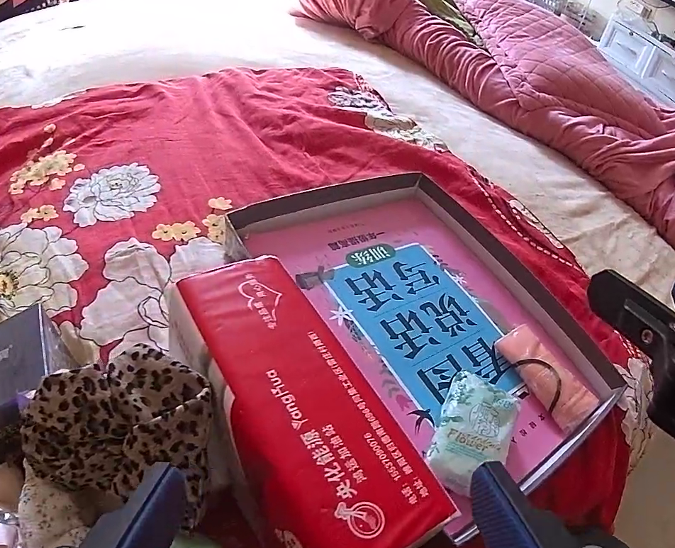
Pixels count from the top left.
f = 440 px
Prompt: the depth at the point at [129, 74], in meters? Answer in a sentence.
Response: The point at [129, 74] appears at a camera distance of 0.652 m.

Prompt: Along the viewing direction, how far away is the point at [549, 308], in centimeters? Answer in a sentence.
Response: The z-distance from the camera to the point at [549, 308] is 36.6 cm.

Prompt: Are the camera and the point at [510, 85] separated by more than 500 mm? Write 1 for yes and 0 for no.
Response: 1

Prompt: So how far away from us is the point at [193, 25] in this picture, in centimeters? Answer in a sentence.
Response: The estimated depth of the point at [193, 25] from the camera is 91.4 cm.

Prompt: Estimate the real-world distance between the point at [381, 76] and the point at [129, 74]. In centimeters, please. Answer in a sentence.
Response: The distance separating the point at [381, 76] and the point at [129, 74] is roughly 46.4 cm.

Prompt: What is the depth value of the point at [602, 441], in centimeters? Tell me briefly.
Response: The point at [602, 441] sits 30.0 cm from the camera.

